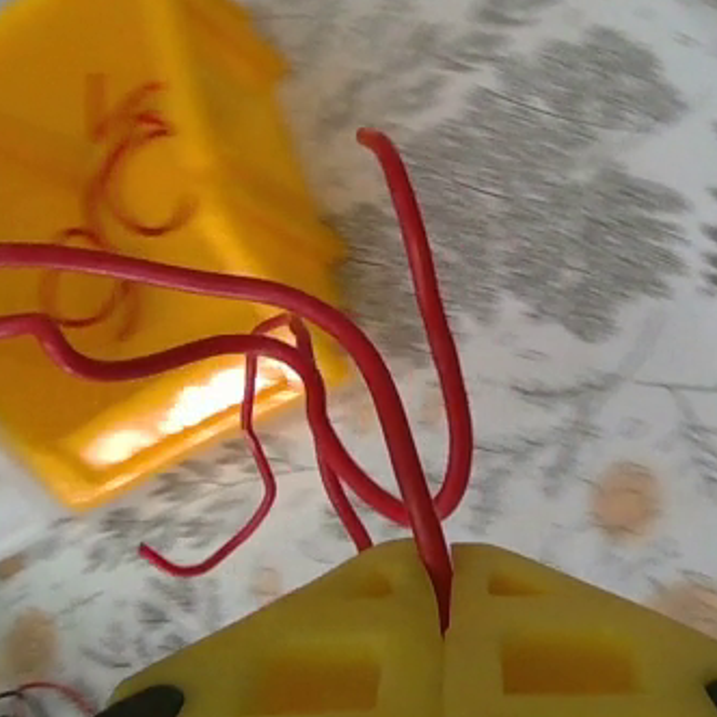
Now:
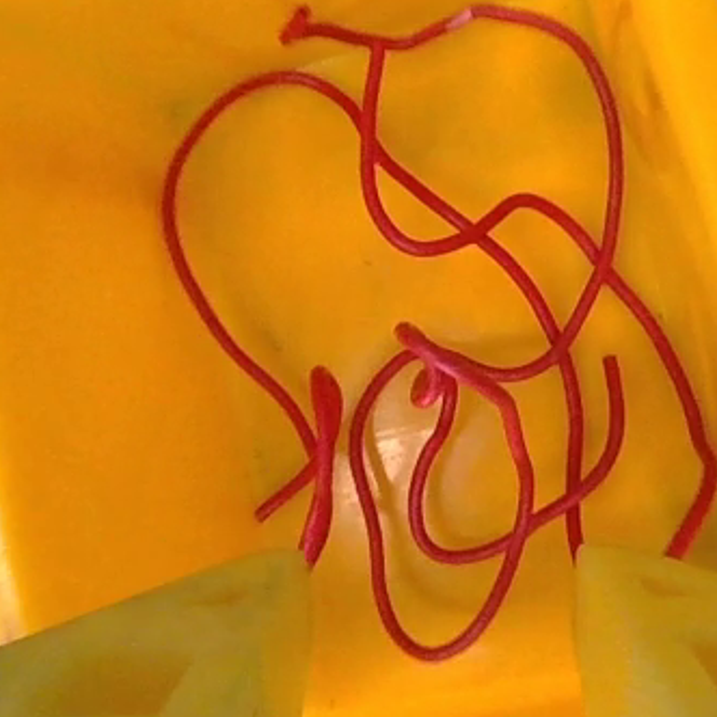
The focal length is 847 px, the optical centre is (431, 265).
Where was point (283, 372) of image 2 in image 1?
[133, 253]
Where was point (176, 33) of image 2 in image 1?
[47, 82]
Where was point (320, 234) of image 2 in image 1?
[149, 182]
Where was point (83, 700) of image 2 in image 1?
on the gripper
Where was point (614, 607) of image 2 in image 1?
on the gripper
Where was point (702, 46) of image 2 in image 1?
out of view
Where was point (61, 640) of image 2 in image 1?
on the gripper
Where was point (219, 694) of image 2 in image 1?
on the gripper
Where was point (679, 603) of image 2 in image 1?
on the gripper
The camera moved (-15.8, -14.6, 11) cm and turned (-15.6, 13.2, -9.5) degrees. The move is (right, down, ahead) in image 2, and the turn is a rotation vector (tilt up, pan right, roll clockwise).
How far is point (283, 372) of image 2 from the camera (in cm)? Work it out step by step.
Same point in image 1: (133, 253)
Lens distortion: small
Without the rotation = (133, 253) rotated by (15.6, -13.2, 9.5) degrees = (-106, -79)
Disparity in y = -79 - 372 = -451 px
Pixels from centre = -79 - 265 = -344 px
Depth = (focal length * move down - pixels from centre * move ahead) / disparity = (847 * (-14.6) - (-344) * 11) / (-451) = (-12366.2 - (-3784)) / (-451) = -8582.2 / (-451) = 19.0 cm
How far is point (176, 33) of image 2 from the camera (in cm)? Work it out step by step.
Same point in image 1: (47, 82)
Lens distortion: small
Without the rotation = (47, 82) rotated by (15.6, -13.2, 9.5) degrees = (-223, -337)
Disparity in x = -223 - 176 = -399 px
Pixels from centre = -223 - 431 = -654 px
Depth = (focal length * move right - pixels from centre * move ahead) / disparity = (847 * (-15.8) - (-654) * 11) / (-399) = (-13382.6 - (-7194)) / (-399) = -6188.6 / (-399) = 15.5 cm
